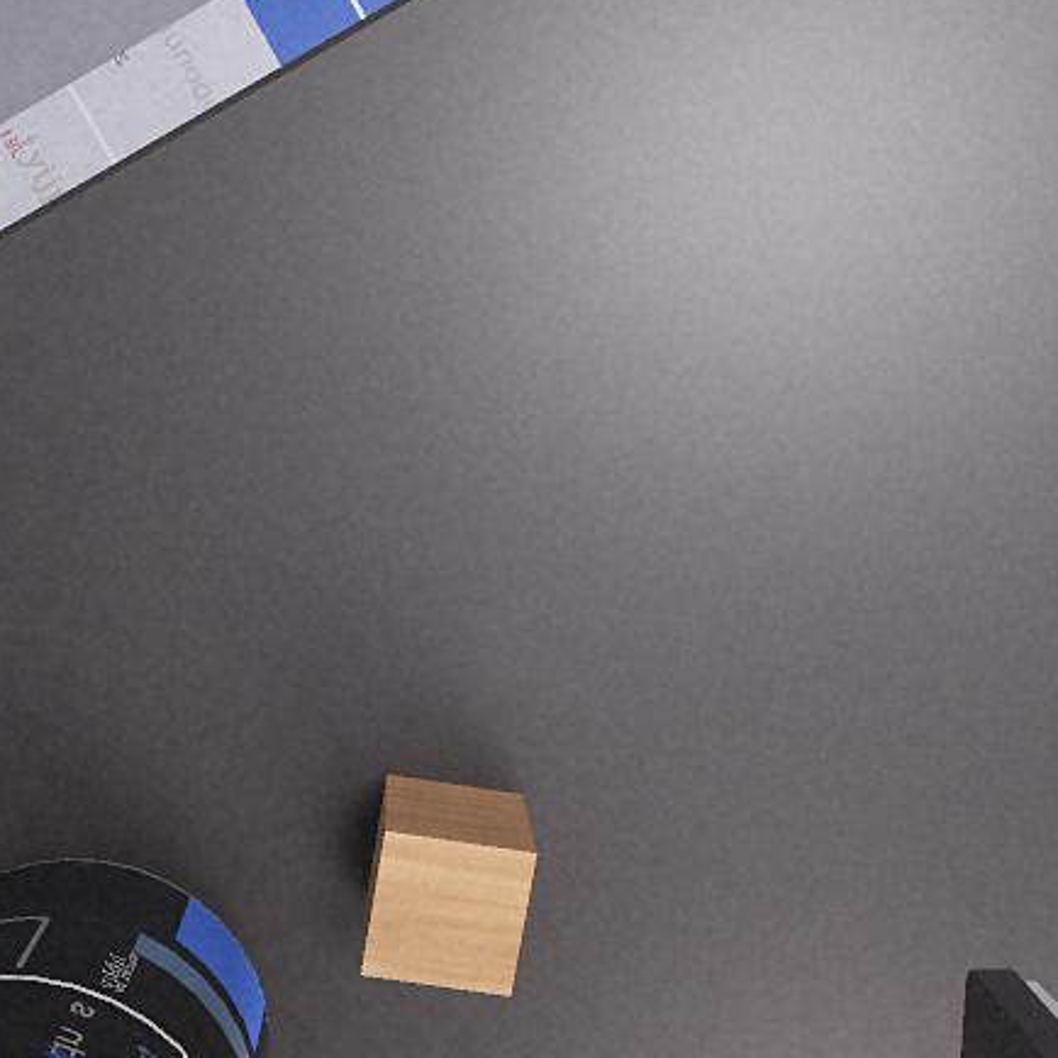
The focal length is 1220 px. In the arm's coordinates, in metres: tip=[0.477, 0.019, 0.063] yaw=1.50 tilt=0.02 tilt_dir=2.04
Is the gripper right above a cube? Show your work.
Cube: pixel (447, 886)
Spot straight below the gripper: (412, 685)
Gap right in the picture ≈ 0.006 m
Gap up in the picture ≈ -0.028 m
Picture right, in the arm's axes = (cos(yaw), sin(yaw)) = (cos(1.50), sin(1.50)) = (0.071, 0.997)
Picture up, in the arm's axes = (-sin(yaw), cos(yaw)) = (-0.997, 0.071)
Move = gap right × picture right + gap up × picture up = 0.006 × (0.071, 0.997) + (-0.028) × (-0.997, 0.071) = (0.028, 0.004) m
Goal = tip + move = (0.477, 0.019) + (0.028, 0.004) = (0.505, 0.023) m
Length of the move = √(0.028² + 0.004²) = 0.028 m
Lined up (within 0.02 m)? 0.028 ≥ 0.02, so no
